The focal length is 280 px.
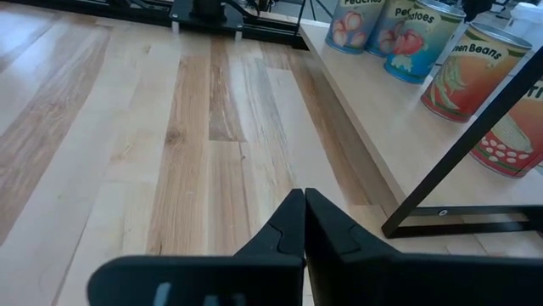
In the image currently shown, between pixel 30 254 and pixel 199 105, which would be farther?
pixel 199 105

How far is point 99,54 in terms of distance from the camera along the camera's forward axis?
36.5 cm

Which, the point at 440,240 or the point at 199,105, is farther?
the point at 199,105

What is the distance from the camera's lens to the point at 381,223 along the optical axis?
0.861ft

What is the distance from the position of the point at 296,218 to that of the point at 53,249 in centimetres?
19.3

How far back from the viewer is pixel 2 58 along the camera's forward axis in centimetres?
31.6

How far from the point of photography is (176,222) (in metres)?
0.218

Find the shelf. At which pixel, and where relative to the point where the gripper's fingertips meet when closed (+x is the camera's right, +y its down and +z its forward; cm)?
[407, 145], offset (12.9, -2.9, 17.9)

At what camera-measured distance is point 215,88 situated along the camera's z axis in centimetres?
36.8

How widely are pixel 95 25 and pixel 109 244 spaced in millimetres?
381

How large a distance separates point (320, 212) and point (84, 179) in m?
0.224

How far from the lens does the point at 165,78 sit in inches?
14.10

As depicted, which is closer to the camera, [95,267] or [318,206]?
[318,206]

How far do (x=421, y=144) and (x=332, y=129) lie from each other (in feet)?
0.347

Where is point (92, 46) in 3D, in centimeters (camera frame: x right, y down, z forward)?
(-25.1, -15.1, 37.7)

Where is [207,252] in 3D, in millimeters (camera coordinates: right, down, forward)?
(-50, 72, 205)

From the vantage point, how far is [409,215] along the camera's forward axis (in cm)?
22.9

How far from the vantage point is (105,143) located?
259 mm
